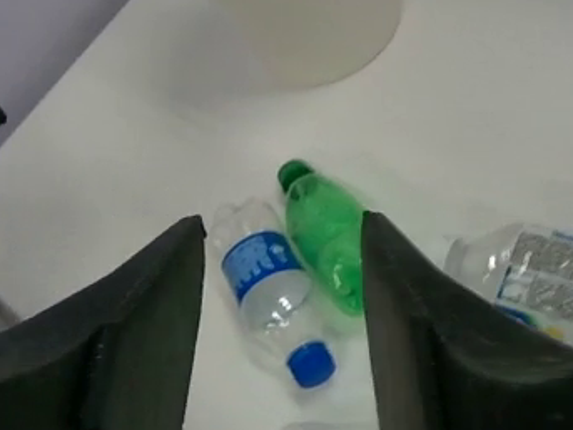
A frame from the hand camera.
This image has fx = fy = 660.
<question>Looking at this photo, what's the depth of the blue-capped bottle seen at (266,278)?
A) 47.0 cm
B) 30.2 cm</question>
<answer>A</answer>
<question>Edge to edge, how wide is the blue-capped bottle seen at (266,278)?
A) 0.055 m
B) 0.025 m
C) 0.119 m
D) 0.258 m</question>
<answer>A</answer>
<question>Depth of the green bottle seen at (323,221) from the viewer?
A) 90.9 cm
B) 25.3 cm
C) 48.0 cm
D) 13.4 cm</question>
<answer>C</answer>
